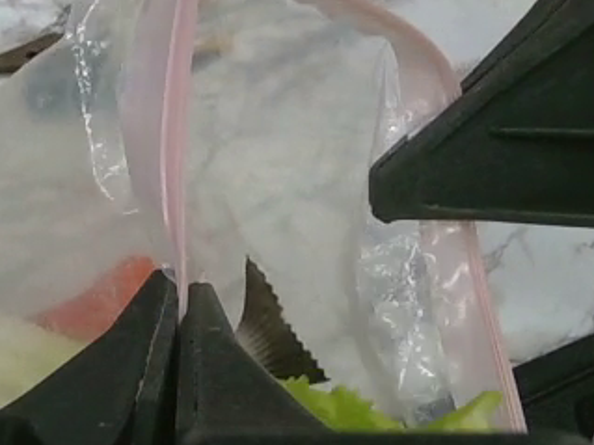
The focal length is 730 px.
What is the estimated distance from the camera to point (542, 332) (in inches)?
21.74

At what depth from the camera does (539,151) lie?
19.8 centimetres

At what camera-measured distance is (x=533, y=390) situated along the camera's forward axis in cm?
54.1

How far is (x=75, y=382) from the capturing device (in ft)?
0.28

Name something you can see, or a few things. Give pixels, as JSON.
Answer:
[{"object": "pink zipper", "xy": [168, 69]}]

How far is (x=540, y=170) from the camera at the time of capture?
7.85 inches

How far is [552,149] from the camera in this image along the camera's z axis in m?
0.20

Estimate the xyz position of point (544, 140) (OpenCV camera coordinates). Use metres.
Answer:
(0.064, -0.021, 0.197)

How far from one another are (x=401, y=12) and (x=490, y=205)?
380 mm

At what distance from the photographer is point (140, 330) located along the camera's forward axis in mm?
106

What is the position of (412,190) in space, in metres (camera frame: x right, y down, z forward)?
(0.030, -0.009, 0.201)

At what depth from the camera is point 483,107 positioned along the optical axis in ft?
0.64
